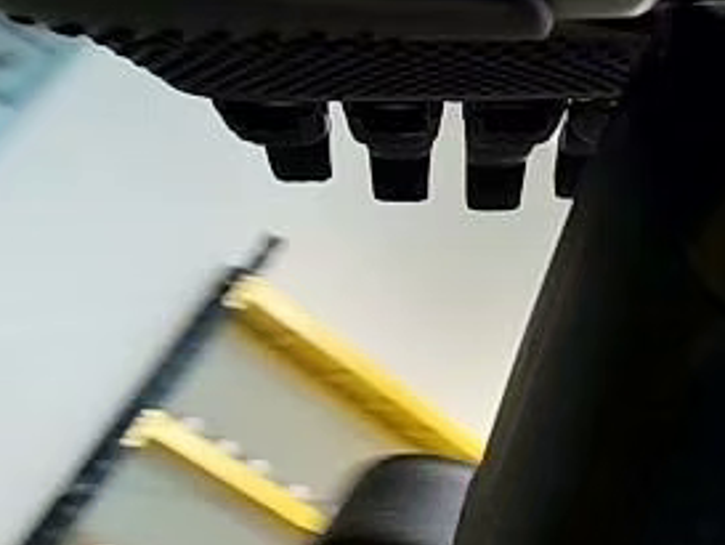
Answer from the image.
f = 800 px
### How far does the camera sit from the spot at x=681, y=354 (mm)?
around 58 mm

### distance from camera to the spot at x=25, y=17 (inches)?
around 2.7 in

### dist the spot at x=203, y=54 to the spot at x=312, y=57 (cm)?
around 1.0 cm

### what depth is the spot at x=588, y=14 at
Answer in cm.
around 6.2 cm

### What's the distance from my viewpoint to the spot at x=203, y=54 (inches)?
around 3.1 in

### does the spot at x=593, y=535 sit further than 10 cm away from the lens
no

